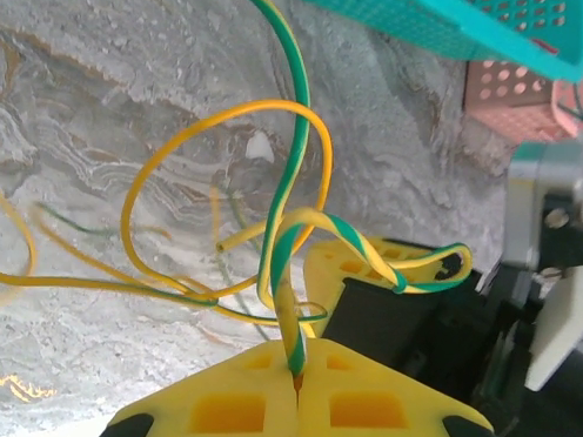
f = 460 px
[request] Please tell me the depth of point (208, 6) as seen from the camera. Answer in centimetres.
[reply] around 24.5 centimetres
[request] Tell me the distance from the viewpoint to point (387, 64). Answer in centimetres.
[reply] around 35.2 centimetres
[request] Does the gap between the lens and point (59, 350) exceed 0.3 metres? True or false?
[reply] false
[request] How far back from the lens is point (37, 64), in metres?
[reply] around 0.192 metres
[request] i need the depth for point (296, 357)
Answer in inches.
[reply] around 3.0 inches
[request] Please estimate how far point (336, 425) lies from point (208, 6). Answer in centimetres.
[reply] around 23.1 centimetres
